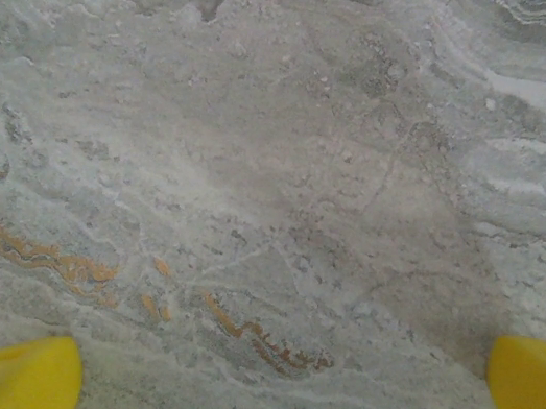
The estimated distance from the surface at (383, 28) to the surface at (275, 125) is 37 mm.
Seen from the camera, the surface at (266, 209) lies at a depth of 98 mm.
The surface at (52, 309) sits 97 mm from the camera.
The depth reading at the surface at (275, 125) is 100 mm.
